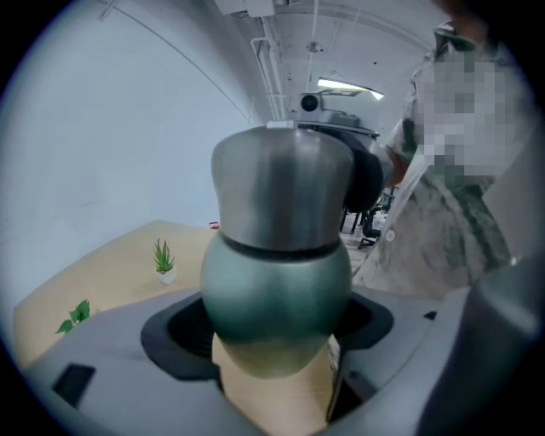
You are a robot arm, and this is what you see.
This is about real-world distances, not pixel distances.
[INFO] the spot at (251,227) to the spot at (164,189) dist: 1.14m
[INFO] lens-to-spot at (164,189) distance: 0.82m
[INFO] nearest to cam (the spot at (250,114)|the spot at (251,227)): the spot at (251,227)
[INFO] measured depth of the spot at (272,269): 0.08m
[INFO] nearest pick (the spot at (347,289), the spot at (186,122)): the spot at (347,289)
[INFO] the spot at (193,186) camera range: 1.15m
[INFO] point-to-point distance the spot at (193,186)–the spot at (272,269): 1.38m
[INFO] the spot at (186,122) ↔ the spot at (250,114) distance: 2.01m
